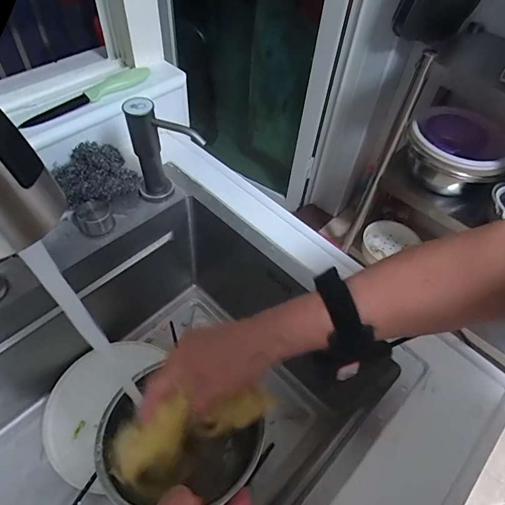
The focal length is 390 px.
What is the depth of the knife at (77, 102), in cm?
54.6
